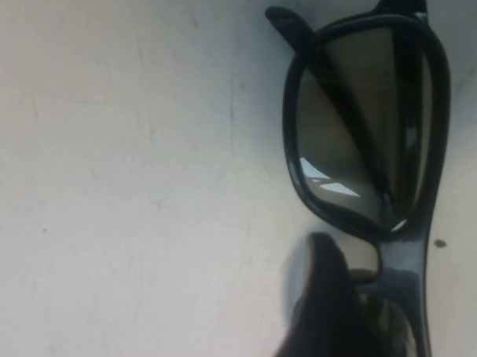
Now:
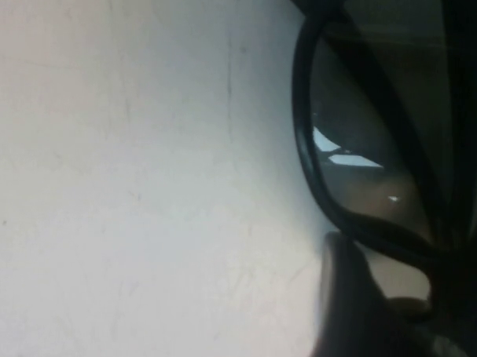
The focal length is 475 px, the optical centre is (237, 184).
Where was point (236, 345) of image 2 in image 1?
[237, 324]
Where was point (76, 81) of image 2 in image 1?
[111, 113]
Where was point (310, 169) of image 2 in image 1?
[296, 177]
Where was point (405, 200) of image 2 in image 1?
[368, 198]
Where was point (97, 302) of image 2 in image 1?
[121, 294]
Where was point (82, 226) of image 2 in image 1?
[112, 230]
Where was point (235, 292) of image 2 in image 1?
[236, 279]
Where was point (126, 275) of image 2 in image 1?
[147, 270]
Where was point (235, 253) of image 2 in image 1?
[236, 246]
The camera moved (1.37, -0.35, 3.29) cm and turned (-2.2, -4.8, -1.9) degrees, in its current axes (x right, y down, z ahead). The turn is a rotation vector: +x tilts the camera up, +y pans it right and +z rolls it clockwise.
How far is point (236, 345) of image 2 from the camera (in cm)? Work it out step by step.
In image 1: (237, 324)
Lens distortion: small
Corrected for the turn = (237, 324) rotated by (2.2, 4.8, 1.9) degrees = (272, 305)
Shift in y = 305 - 345 = -40 px
Pixels from centre = 305 - 184 = 121 px
Depth = (focal length · move down - pixels from centre · move ahead) / shift = (475 · (-0.35) - 121 · 3.29) / (-40) = (-166.25 - 398.09) / (-40) = -564.34 / (-40) = 14.1 cm
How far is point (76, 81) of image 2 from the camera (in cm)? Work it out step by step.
In image 1: (111, 113)
Lens distortion: small
Corrected for the turn = (111, 113) rotated by (2.2, 4.8, 1.9) degrees = (155, 92)
Shift in x = 155 - 76 = 79 px
Pixels from centre = 155 - 237 = -82 px
Depth = (focal length · move right - pixels from centre · move ahead) / shift = (475 · 1.37 - (-82) · 3.29) / 79 = (650.75 - (-269.78)) / 79 = 920.53 / 79 = 11.7 cm
